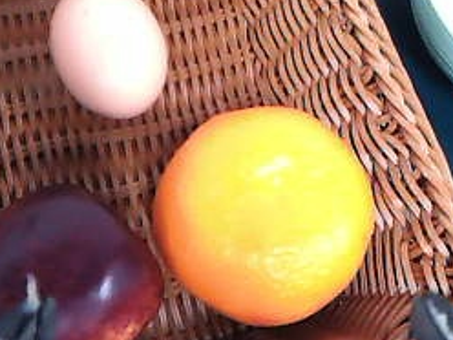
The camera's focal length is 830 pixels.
**To line the dark maroon apple at 59,236 up vertically with the orange at 262,196 in the picture, must the dark maroon apple at 59,236 slide to the left?**
no

**If the dark maroon apple at 59,236 were pushed sideways until it fit snugly against the orange at 262,196, which way would it travel in the photo, right or left?**
right

